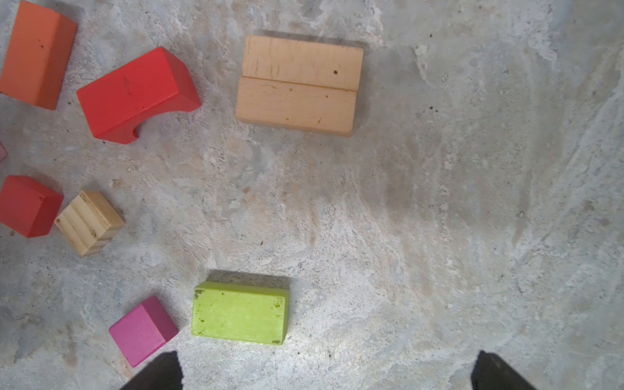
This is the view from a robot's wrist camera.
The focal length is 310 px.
1. how far away is the lime bar @ (239, 312) from pixel (273, 258)
In inches, please. Return JSON.
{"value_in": 1.5}
2. the depth at the tan cube @ (89, 222)? In inches, please. Return JSON.
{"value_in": 8.3}
3. What's the depth to the lime bar @ (239, 312)? In inches, please. Return JSON.
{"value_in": 7.8}
4. From this vantage point, how far off is the magenta cube @ (143, 330)? In inches, please. Return JSON.
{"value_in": 8.1}
5. I'm checking: the red arch @ (135, 93) further than 20 inches from the camera? Return JSON.
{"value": false}
